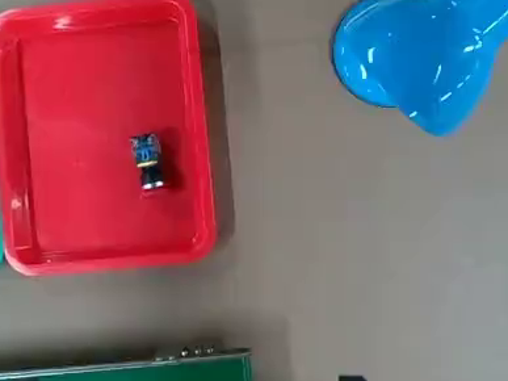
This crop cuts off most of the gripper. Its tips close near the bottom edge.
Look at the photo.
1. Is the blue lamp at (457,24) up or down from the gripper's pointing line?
Shift up.
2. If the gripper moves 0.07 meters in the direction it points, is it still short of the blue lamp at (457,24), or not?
Yep
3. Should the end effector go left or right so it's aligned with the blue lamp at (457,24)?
That's right.
